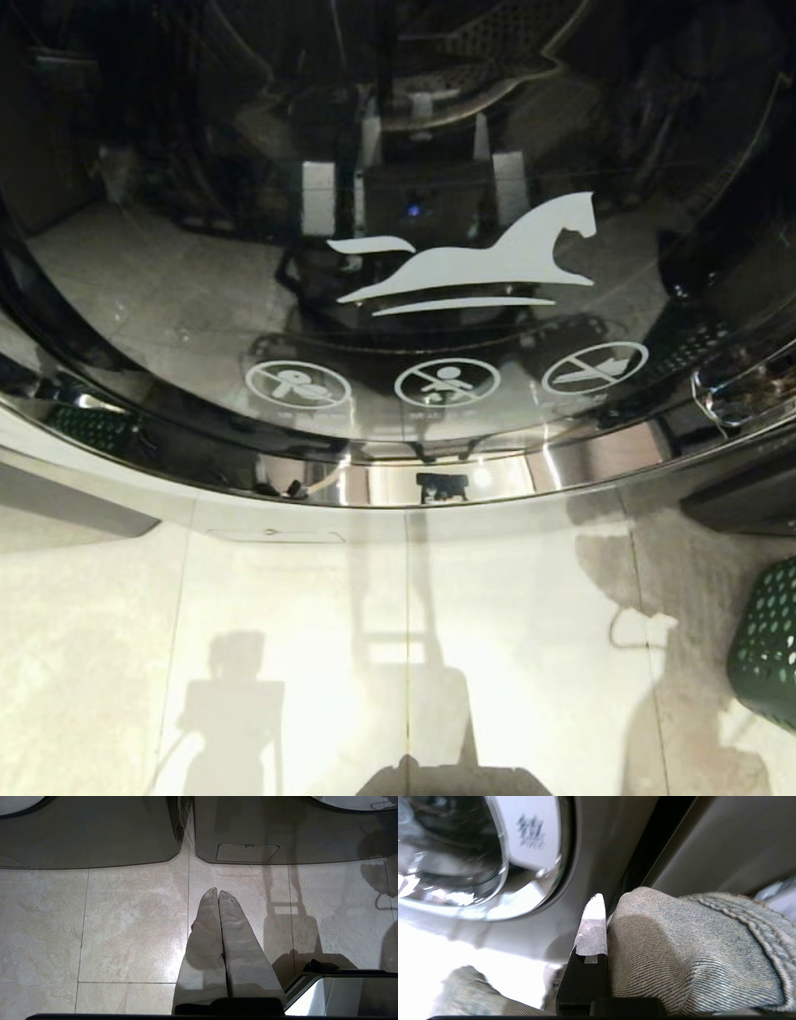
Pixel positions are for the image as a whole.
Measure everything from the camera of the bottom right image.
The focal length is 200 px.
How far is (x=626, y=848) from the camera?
0.794ft

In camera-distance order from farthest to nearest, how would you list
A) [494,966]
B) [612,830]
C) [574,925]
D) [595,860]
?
[494,966] > [574,925] > [595,860] > [612,830]

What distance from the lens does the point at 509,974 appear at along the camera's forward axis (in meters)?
0.67

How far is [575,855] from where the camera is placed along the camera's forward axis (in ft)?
0.79

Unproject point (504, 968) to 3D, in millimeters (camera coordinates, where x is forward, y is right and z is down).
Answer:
(673, -308, 201)

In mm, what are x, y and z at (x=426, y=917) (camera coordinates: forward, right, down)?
(518, -437, 27)

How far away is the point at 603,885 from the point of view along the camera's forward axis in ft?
0.99

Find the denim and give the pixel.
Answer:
[678, 945]

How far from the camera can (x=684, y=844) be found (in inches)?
7.76

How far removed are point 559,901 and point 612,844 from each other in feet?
0.48

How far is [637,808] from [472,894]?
0.31 metres

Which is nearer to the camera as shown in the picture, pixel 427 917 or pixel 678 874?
pixel 678 874

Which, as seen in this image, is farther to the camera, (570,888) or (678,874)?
(570,888)

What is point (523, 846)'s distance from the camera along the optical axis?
0.23 meters

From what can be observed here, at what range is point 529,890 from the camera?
0.31m

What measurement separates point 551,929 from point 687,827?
0.34m

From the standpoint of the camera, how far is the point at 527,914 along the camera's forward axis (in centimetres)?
39.1

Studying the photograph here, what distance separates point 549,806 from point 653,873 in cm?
13.8
